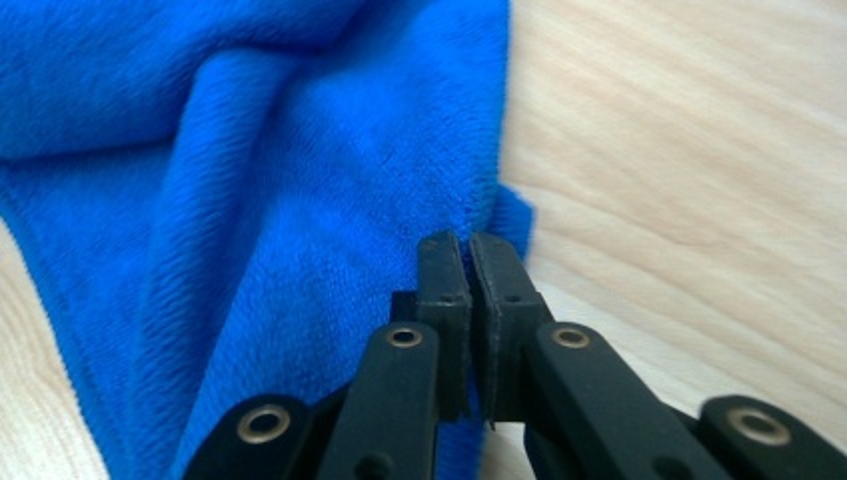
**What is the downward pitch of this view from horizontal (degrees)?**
63

